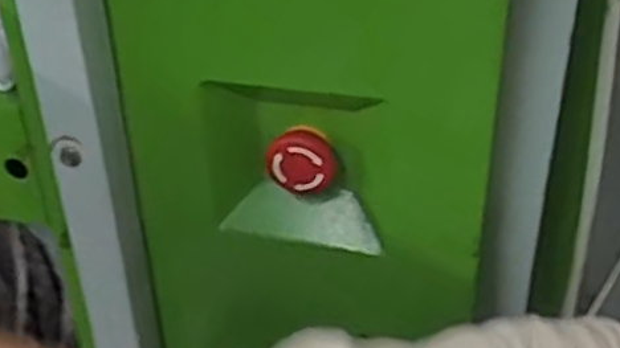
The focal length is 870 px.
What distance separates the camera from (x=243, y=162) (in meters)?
0.486

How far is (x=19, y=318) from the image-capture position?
0.618 m

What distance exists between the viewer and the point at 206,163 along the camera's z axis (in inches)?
19.34

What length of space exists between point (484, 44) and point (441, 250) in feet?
0.433

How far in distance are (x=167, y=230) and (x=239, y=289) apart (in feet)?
0.194

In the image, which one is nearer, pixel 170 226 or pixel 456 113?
pixel 170 226

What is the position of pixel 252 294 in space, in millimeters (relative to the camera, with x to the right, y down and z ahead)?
(-37, 76, 551)

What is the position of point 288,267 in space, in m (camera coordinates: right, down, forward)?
(-0.013, 0.056, 0.519)

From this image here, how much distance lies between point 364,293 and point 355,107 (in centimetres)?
12.0

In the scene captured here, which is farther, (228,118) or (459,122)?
(459,122)

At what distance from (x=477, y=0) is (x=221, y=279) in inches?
9.17

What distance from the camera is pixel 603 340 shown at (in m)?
0.392

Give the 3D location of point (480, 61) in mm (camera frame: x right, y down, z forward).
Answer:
(107, -71, 544)

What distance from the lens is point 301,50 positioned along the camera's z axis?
0.565 metres

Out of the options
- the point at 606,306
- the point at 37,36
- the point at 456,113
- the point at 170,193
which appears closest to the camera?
the point at 37,36

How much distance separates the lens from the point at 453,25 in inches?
20.14

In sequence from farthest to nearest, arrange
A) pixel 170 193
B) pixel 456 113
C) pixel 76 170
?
pixel 456 113
pixel 170 193
pixel 76 170

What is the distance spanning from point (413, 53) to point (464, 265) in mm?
145

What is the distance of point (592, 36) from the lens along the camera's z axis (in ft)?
1.639

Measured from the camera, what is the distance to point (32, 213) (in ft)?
1.731

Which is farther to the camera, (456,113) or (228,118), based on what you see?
(456,113)

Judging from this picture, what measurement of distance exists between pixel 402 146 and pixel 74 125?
17.3 cm

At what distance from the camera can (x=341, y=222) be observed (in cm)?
49.1
